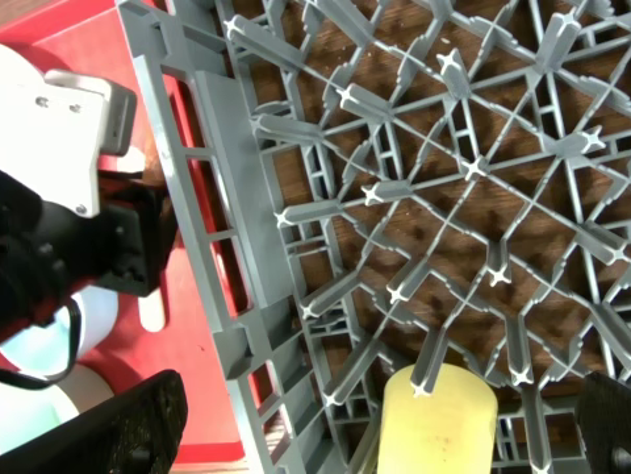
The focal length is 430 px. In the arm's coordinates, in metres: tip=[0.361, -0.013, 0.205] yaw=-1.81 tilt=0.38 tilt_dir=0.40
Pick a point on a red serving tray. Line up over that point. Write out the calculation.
Red serving tray: pixel (67, 37)
Spot straight below the gripper: (453, 247)
Offset right in the image ≈ -0.329 m
Offset up in the image ≈ 0.168 m
Image right, in the arm's axes = (cos(yaw), sin(yaw)) = (cos(-1.81), sin(-1.81)) = (-0.237, -0.972)
Image up, in the arm's axes = (-sin(yaw), cos(yaw)) = (0.972, -0.237)
Move = offset right · image right + offset up · image up = -0.329 · (-0.237, -0.972) + 0.168 · (0.972, -0.237) = (0.241, 0.280) m
New position = tip + move = (0.361, -0.013) + (0.241, 0.280) = (0.602, 0.267) m
Distance to move = √(0.241² + 0.280²) = 0.369 m
Lined up before moving (within 0.02 m)? 0.369 ≥ 0.02, so no
